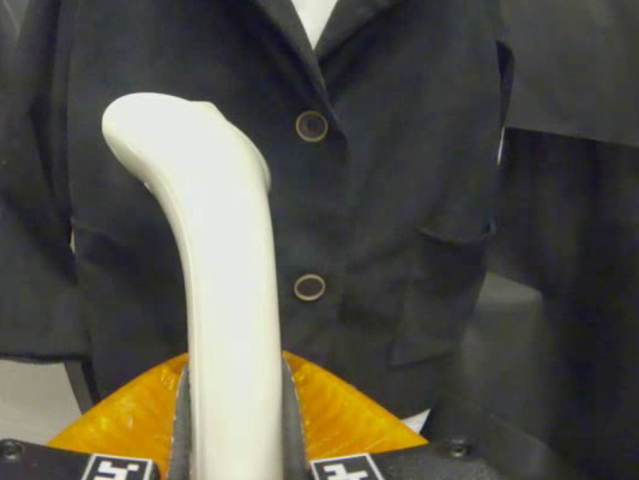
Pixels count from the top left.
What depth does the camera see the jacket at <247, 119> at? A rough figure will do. Approximately 9 in
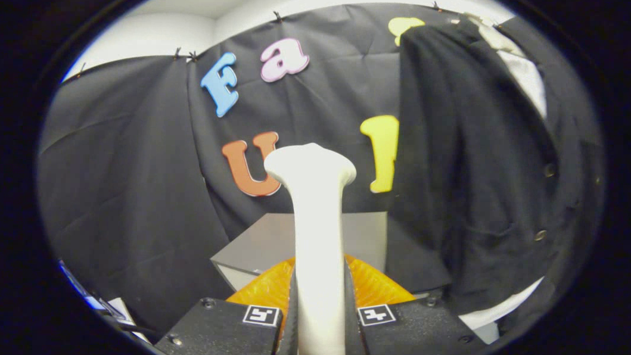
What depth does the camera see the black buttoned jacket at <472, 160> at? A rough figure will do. Approximately 7 in
